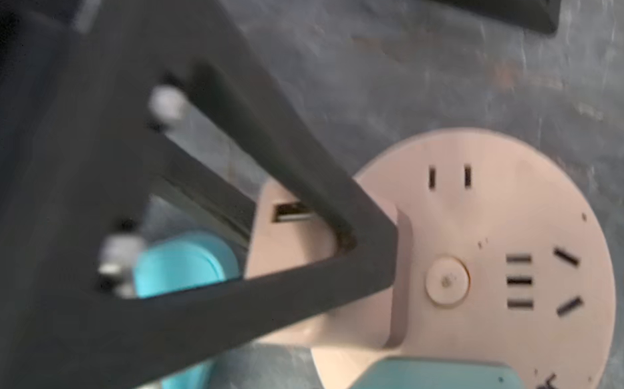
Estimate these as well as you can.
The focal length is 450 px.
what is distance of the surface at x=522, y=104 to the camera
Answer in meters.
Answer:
About 0.186 meters.
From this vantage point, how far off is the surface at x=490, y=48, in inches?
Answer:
About 7.5 inches.
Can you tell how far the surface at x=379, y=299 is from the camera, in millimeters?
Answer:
About 117 millimeters.
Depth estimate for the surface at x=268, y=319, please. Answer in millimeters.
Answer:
About 84 millimeters.
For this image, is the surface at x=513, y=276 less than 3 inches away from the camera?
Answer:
No.
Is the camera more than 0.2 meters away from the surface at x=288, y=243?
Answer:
No.
